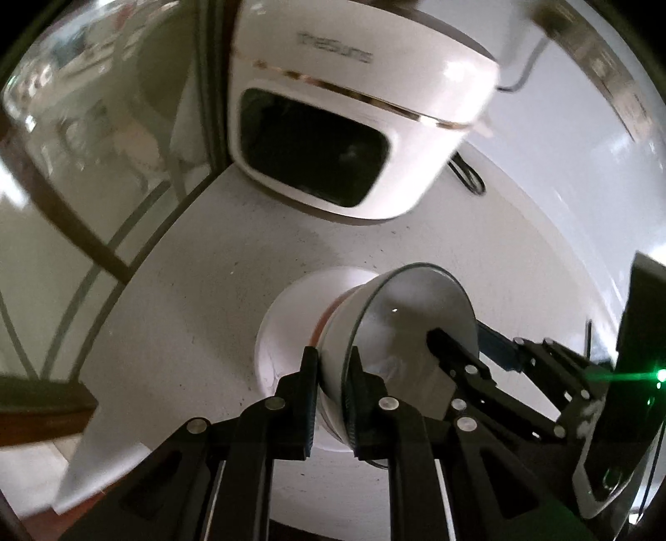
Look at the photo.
If I'm looking through this camera, how far away is the pale speckled counter at (216,266)? Round it.
23 centimeters
From the camera, how far is the white rice cooker at (333,137)? Round it.
15 centimeters
how much further back is point (232,353) compared to point (400,408)
Round it.
14 centimeters
Calculate the distance from the pale speckled counter at (216,266) to the white rice cooker at (333,137). Round it.
16 centimeters
Can you tell how far point (284,360) is from the camera? Round it.
21 centimeters
How much further from the camera does point (154,335) appear to be than point (361,131)? Round it.
5 centimeters
